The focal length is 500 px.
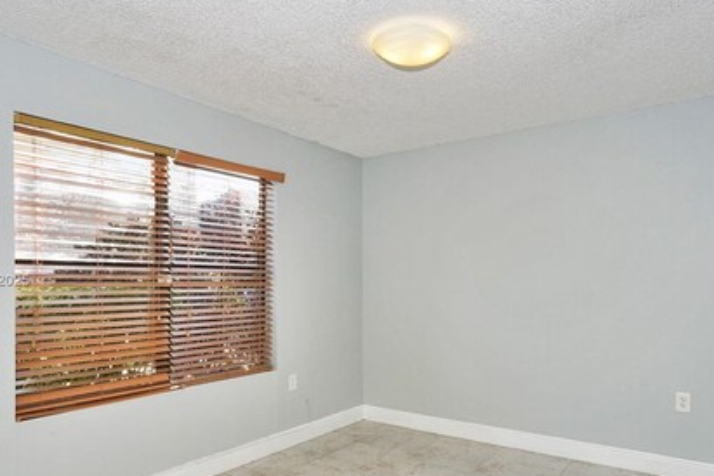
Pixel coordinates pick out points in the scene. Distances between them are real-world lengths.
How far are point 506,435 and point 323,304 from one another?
1793 mm

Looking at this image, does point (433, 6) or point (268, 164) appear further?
point (268, 164)

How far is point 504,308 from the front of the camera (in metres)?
3.87

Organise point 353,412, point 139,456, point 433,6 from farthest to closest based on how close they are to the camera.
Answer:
point 353,412, point 139,456, point 433,6

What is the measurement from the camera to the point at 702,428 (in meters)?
3.05

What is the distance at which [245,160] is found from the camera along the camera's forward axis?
3667 millimetres

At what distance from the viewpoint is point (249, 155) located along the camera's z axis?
3696 mm

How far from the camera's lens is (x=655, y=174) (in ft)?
11.0

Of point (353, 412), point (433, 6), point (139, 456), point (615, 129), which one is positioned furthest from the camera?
point (353, 412)

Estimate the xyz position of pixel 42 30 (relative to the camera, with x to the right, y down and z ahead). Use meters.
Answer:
(-1.47, -0.96, 2.47)

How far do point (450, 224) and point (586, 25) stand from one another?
6.73 ft

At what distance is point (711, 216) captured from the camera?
3.14 meters

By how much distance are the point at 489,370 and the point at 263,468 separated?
6.10 feet

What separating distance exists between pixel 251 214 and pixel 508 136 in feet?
6.76

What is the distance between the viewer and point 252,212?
3779mm

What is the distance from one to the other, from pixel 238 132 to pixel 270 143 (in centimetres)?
29

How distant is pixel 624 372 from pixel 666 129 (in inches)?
64.2

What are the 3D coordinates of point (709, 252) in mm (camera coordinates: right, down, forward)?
(2209, 102, 3121)

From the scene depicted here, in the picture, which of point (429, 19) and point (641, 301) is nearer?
point (429, 19)

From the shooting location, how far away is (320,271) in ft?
13.9

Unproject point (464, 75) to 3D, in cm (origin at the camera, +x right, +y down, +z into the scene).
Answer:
(61, -91, 293)

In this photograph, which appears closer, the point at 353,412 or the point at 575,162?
the point at 575,162

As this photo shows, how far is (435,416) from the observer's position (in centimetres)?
415
